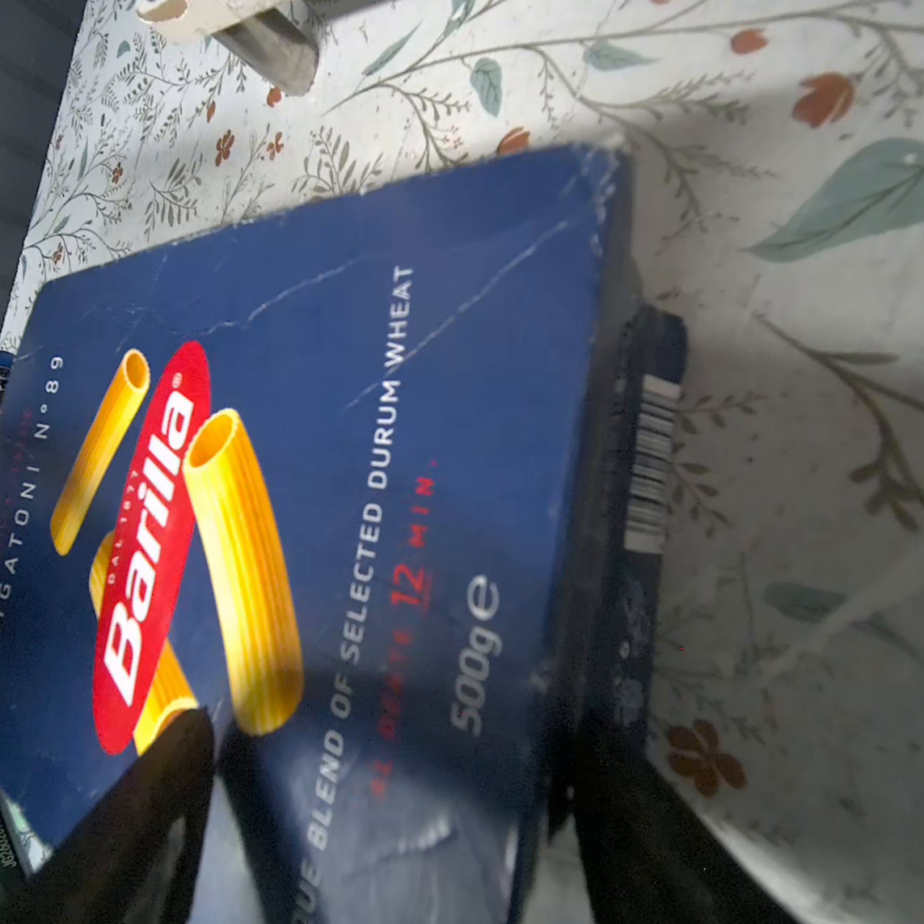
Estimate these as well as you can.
The up/down move of the end effector in its own frame that lines it up with the wide Barilla box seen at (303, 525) is 0.031m up.
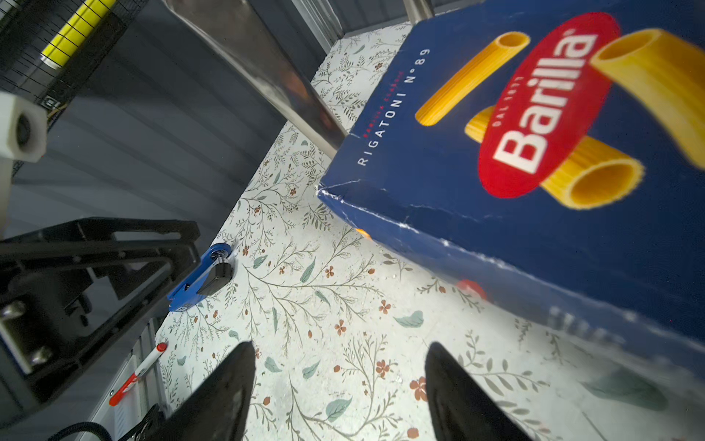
The up/down move of the end effector in its own frame that lines it up with the spaghetti box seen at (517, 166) is 0.060m up.
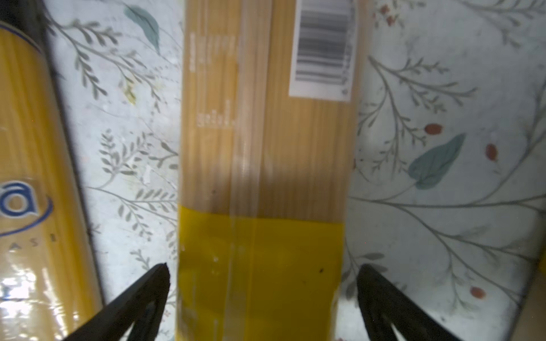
The up/down move of the end effector in its own frame that lines it up with the barcode bag seen at (273, 56) is 0.090m up.
